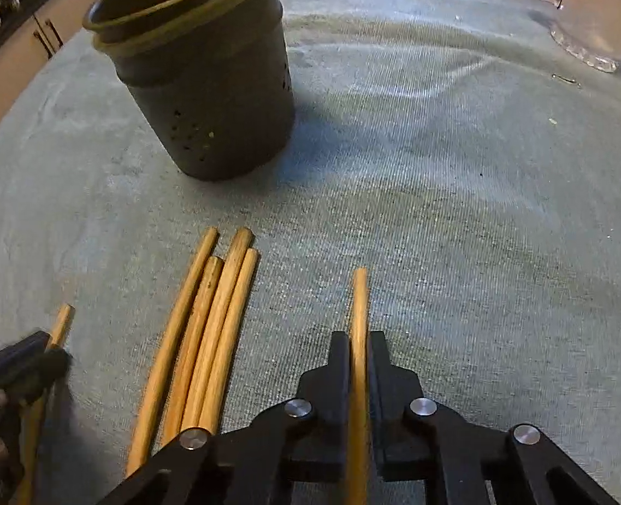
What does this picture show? A black gripper holds a thin wooden stick above a grey-blue cloth surface, with more sticks and a dark container nearby.
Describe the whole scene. A black two-jawed gripper at the bottom of the view has a wooden stick between its jaws, and a group of four similar sticks lies to its left. Another dark gripper-like part is at the left edge beside one more stick. A dark container with small holes stands on the grey-blue cloth at the upper left, and part of a clear object shows at the top right.
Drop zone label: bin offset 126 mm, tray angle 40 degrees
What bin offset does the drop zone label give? 126 mm
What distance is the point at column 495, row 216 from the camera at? 13.9 cm
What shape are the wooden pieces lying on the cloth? Long, thin rods
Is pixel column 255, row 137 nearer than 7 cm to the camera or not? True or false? false
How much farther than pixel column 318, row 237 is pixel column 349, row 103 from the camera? 3.1 cm
